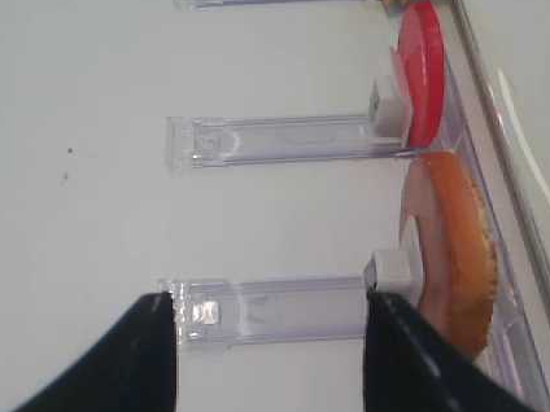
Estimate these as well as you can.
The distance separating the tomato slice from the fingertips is 25.8 centimeters.
